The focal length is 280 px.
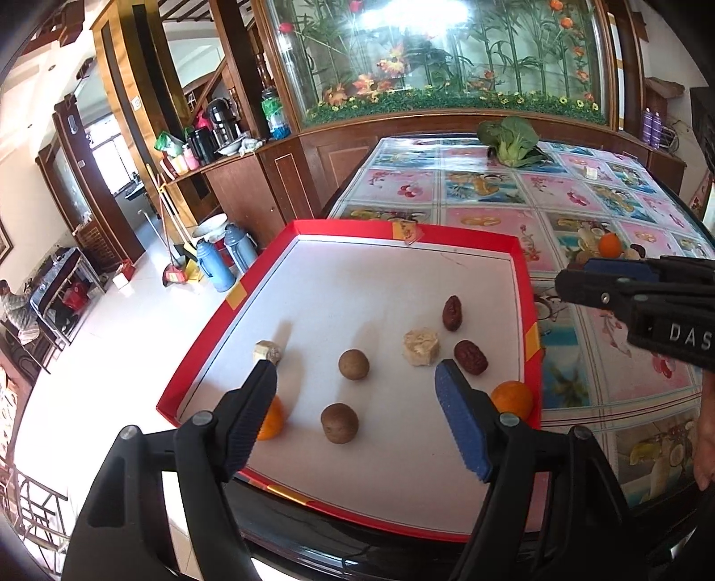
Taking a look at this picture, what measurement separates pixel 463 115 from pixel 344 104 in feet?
1.946

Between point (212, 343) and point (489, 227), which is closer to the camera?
point (212, 343)

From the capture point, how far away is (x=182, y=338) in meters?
1.409

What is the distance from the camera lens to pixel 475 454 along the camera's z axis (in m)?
0.063

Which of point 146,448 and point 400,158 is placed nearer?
point 146,448

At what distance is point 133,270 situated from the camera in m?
2.400

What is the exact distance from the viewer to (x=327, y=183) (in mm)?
1471

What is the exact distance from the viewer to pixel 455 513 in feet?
0.368

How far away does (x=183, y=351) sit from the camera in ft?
4.341

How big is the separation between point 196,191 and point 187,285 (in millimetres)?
712

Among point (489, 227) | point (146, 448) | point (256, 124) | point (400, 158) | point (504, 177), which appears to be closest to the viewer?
point (146, 448)

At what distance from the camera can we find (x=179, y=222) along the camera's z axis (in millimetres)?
1700

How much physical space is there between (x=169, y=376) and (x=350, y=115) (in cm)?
169.2

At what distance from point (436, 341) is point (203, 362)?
0.195 meters

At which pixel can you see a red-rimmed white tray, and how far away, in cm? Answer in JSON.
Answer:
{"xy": [523, 287], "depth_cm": 20.4}

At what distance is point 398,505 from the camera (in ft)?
0.406

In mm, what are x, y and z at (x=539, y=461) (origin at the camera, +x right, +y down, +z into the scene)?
(51, 46, 52)

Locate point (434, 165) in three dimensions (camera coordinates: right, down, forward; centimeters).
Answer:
(15.5, -24.9, 47.4)
